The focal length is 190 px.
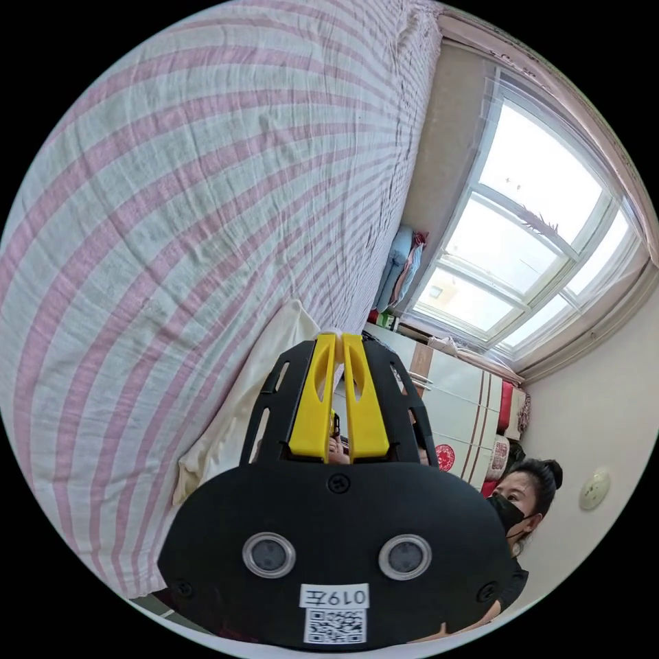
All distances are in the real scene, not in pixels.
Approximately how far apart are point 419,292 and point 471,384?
162.6 centimetres

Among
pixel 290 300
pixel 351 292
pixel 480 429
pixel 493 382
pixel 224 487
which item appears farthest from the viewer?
pixel 493 382

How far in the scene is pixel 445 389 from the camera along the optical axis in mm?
2405

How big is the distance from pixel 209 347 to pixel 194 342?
2.3cm

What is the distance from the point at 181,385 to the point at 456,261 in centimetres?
290.8

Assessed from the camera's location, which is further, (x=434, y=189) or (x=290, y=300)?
(x=434, y=189)

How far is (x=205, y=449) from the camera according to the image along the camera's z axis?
0.621ft

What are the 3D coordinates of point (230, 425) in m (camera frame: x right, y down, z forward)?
(-0.147, 0.132, 0.239)

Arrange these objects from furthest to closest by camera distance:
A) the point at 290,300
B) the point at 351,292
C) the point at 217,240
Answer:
the point at 351,292 → the point at 290,300 → the point at 217,240

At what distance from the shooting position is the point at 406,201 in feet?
5.01

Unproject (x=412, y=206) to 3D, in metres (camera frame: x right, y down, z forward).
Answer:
(0.783, -1.241, 1.546)

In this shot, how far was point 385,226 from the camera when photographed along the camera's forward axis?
0.84 meters

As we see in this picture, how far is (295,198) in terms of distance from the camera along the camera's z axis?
200 millimetres

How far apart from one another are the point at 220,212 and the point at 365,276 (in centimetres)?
83.7

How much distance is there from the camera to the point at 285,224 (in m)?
0.21

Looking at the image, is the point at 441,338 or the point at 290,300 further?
the point at 441,338

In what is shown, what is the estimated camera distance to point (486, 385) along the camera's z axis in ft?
7.88

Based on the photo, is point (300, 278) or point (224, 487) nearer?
point (224, 487)

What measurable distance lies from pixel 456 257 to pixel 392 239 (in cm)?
140.7

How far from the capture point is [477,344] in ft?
9.56

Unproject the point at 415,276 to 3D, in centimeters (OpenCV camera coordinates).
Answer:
(106.7, -72.4, 226.4)

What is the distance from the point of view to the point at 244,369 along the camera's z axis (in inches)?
10.05

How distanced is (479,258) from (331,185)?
273.1cm
